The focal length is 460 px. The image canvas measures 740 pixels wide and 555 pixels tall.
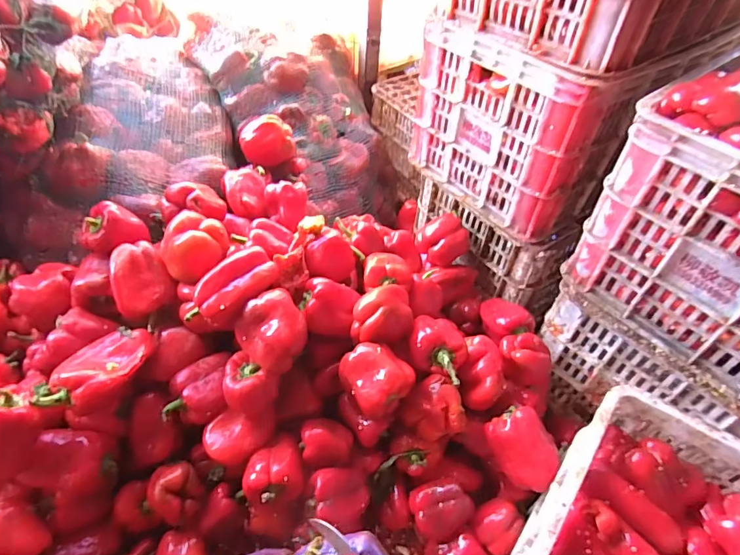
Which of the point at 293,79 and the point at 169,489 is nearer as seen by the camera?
the point at 169,489

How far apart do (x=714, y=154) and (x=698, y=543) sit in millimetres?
450

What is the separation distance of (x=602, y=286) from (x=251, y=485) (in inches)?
23.57

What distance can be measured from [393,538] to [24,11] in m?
1.053

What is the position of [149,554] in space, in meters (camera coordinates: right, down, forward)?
(-0.334, 0.417, 0.671)

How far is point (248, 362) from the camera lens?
2.241 feet

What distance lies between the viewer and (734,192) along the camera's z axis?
51.5cm

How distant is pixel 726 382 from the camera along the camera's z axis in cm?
62.5

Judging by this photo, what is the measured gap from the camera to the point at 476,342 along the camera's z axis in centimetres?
77.7

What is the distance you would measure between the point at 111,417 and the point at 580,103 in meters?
0.792

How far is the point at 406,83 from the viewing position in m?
1.217

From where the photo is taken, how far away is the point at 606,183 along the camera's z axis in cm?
63.8

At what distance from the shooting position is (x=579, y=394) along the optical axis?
846mm

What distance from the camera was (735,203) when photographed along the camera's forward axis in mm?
523

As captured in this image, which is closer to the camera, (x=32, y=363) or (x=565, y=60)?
(x=565, y=60)

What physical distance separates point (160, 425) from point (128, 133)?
0.597 metres

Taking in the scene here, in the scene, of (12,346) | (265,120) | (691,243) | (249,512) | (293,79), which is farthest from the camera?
(293,79)

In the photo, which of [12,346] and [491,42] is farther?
[12,346]

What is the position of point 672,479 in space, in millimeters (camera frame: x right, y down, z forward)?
(383, 256, 597)

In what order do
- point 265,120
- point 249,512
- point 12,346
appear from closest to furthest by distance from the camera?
1. point 249,512
2. point 12,346
3. point 265,120

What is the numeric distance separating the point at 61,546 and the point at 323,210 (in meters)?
0.735

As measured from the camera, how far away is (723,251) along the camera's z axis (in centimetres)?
55.5

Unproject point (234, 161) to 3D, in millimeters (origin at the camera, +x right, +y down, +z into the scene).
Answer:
(-305, -260, 1007)
